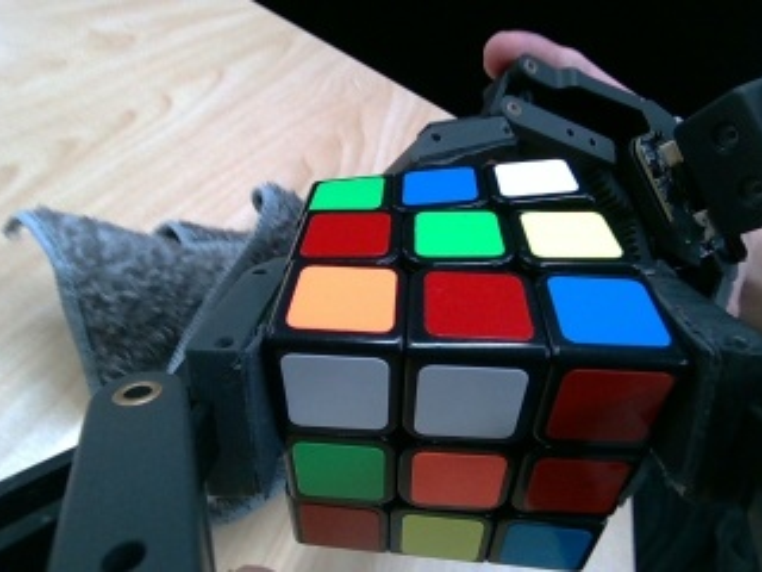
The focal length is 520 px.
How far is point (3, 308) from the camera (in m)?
0.20
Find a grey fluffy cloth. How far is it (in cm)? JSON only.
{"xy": [139, 280], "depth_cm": 17.7}
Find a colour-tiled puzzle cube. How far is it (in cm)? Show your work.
Pixel: (475, 353)
Edges: (268, 337), (678, 376)
Apparent size = √((678 − 268)² + (376 − 337)²) = 412 px
Physical size ≈ 5.6 cm
Depth = focal length × physical size / apparent size = 520 × 5.6 / 412 = 7.1 cm
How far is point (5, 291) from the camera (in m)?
0.21
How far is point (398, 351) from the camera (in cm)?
6.8
